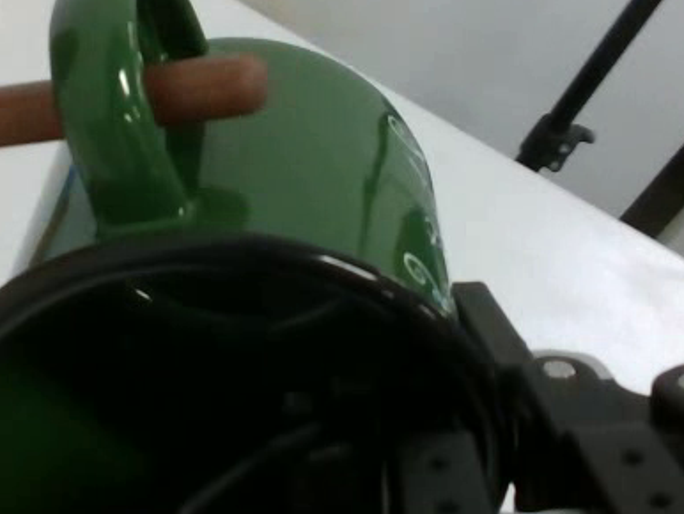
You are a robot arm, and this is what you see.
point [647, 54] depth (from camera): 101.8 centimeters
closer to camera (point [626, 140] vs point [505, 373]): Point [505, 373]
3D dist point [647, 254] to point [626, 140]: 47.9 centimeters
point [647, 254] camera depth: 63.7 centimeters
